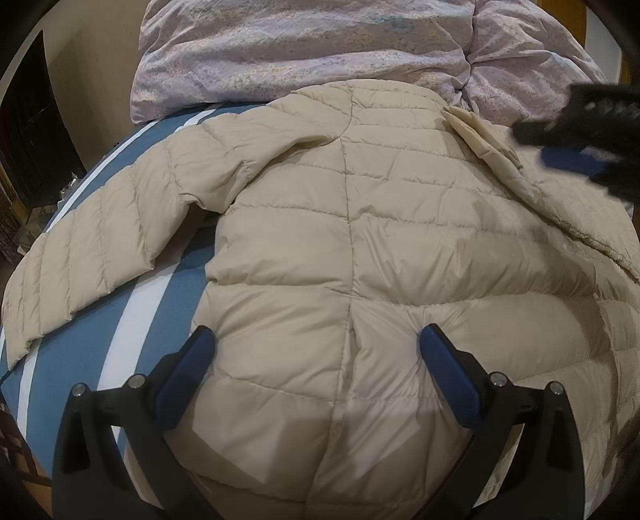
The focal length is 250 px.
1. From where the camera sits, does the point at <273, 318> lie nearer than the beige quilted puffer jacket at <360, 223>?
yes
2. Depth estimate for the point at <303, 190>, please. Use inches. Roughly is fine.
roughly 6 in
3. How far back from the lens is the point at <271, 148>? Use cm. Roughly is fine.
roughly 15 cm
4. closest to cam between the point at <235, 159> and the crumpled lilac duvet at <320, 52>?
the point at <235, 159>
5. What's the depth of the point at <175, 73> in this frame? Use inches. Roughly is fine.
roughly 11 in
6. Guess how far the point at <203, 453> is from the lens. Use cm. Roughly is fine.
roughly 6 cm
